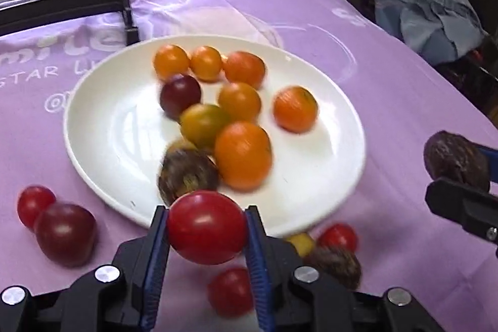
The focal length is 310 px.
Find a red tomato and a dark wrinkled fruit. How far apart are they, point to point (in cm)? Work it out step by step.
Red tomato: pixel (205, 225), depth ≈ 10.3 cm
Dark wrinkled fruit: pixel (452, 156), depth ≈ 10.7 cm
Offset across the image ≈ 11.3 cm
Depth offset = 10.7 - 10.3 = 0.4 cm
Straight-line distance = sqrt(offset across the image^2 + depth offset^2) = sqrt(11.3^2 + 0.4^2) = 11.3 cm
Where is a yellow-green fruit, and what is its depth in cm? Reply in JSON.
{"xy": [306, 243], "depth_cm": 18.3}
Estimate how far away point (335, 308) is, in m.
0.063
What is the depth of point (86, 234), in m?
0.174
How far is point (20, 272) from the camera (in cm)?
17.1
